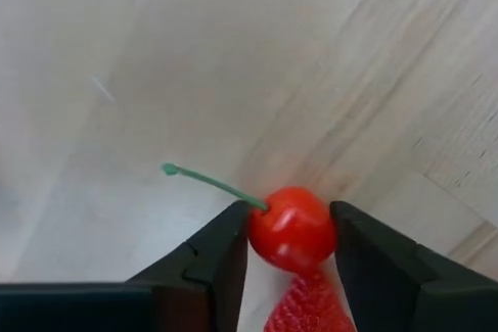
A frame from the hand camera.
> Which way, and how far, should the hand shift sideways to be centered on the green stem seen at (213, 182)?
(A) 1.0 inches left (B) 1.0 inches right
(A)
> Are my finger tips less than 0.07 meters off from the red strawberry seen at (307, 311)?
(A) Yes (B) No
(A)
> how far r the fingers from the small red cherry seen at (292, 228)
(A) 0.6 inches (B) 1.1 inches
(A)
